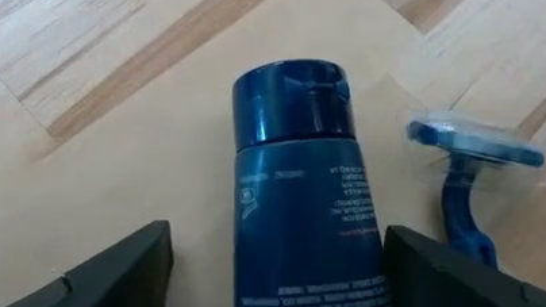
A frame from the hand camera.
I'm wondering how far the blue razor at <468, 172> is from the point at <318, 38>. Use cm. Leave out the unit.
5.8
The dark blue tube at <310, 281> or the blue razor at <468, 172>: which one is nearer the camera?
dark blue tube
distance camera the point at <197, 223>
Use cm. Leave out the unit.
10.8
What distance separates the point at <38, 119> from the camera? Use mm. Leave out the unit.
109
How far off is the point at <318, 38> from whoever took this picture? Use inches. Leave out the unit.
5.4
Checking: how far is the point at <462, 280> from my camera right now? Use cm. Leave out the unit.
7.7
